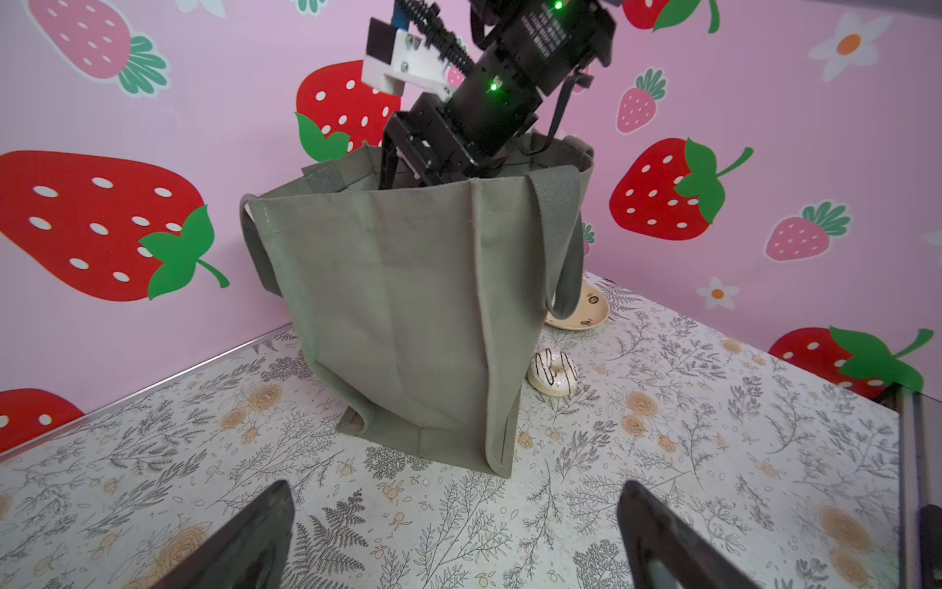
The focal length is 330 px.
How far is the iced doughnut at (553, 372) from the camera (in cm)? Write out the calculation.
True size ≈ 6.3 cm
Edges: (544, 393), (564, 353)
Apparent size = sqrt((564 - 544)^2 + (393 - 353)^2) = 45 px
Depth = focal length * true size / apparent size = 330 * 6.3 / 45 = 46.2 cm
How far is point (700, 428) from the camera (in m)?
0.413
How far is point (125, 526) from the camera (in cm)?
33.0
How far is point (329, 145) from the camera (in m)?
0.506
